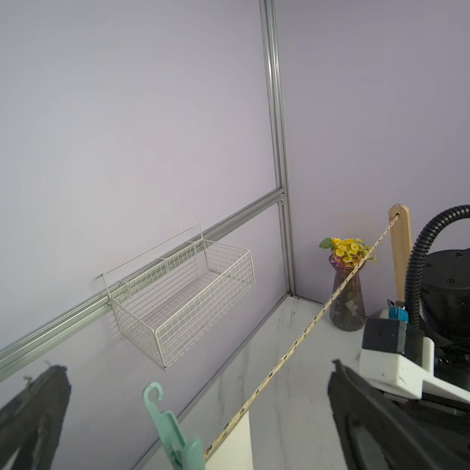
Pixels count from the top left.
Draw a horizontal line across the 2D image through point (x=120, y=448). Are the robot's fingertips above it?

Yes.

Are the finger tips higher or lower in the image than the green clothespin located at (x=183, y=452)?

Higher.

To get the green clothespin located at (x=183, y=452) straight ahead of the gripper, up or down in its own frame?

Down.

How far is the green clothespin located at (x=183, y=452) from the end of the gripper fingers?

101 mm.

